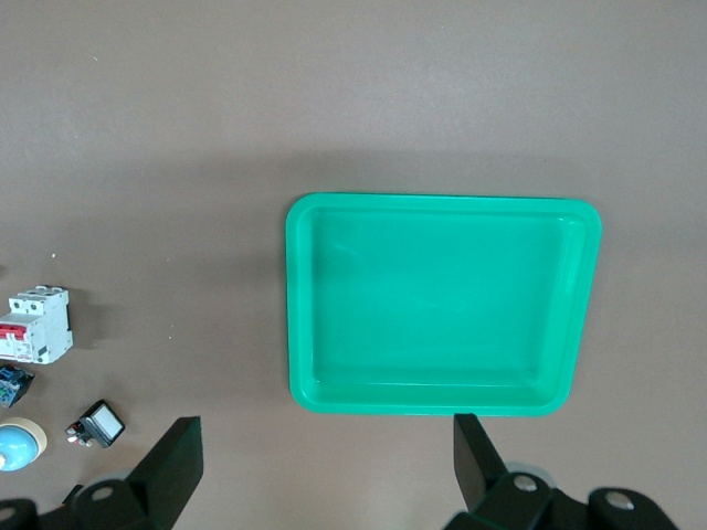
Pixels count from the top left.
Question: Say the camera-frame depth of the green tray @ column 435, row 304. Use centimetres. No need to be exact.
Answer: Its depth is about 50 centimetres.

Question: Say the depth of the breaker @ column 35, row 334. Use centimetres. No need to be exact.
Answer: Its depth is about 45 centimetres.

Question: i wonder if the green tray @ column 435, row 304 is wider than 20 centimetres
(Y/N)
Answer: Y

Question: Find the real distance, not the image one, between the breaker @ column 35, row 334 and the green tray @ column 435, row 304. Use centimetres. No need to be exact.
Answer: Around 44 centimetres, point to point.

